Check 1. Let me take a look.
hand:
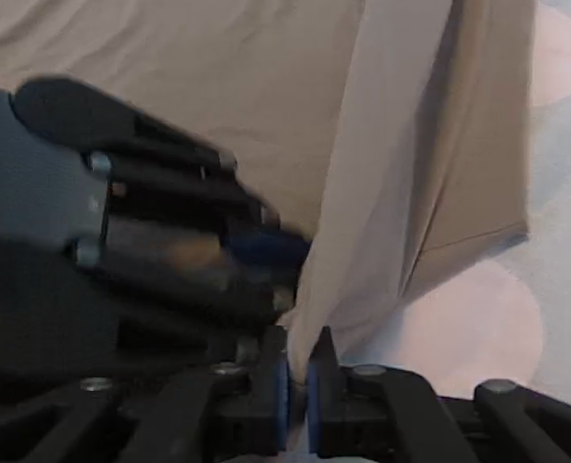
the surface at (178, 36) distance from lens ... 291 millimetres
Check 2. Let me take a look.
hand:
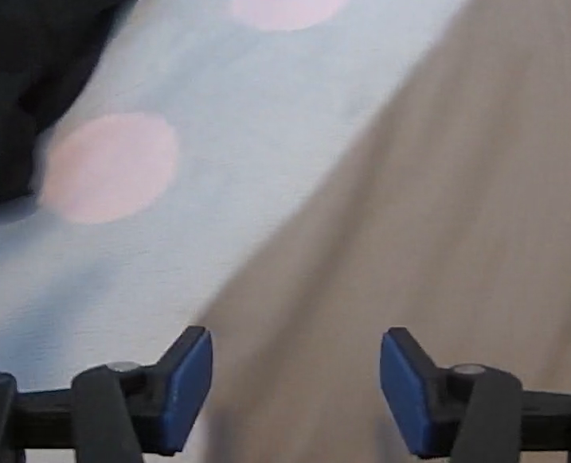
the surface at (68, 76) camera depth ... 298 millimetres
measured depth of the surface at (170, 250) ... 233 millimetres
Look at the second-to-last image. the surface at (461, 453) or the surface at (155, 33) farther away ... the surface at (155, 33)
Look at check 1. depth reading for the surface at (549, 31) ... 276 millimetres
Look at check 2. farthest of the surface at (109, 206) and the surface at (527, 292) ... the surface at (109, 206)
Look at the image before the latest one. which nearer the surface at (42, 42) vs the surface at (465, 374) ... the surface at (465, 374)
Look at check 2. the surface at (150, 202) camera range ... 248 millimetres
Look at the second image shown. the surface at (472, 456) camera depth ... 69 millimetres
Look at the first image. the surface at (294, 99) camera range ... 271 millimetres
